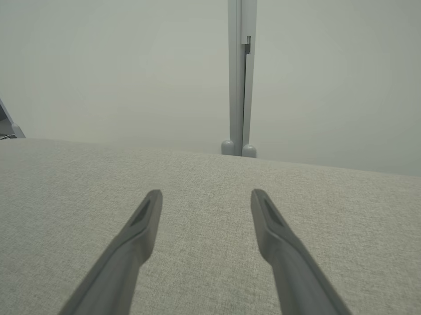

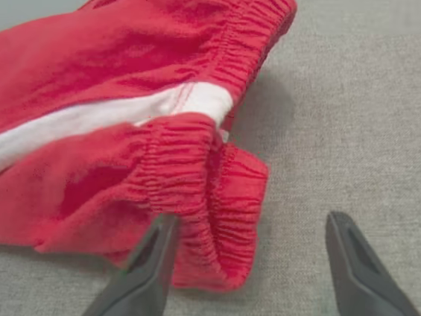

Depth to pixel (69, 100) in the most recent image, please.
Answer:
About 14.9 centimeters
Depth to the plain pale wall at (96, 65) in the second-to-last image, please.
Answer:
About 68.1 centimeters
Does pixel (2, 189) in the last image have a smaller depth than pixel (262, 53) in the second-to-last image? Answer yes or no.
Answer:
Yes
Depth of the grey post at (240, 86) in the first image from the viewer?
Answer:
About 58.4 centimeters
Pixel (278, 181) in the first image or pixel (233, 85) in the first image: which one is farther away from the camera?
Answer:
Pixel (233, 85) in the first image
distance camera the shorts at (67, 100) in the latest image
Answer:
About 14.9 centimeters
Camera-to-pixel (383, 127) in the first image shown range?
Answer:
About 50.6 centimeters
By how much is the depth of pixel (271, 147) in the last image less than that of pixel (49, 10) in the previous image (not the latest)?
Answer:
45.9 centimeters
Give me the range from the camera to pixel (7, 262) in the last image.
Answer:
About 17.0 centimeters
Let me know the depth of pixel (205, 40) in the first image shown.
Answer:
About 55.3 centimeters
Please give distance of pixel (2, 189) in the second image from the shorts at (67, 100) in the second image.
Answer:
About 4.4 centimeters
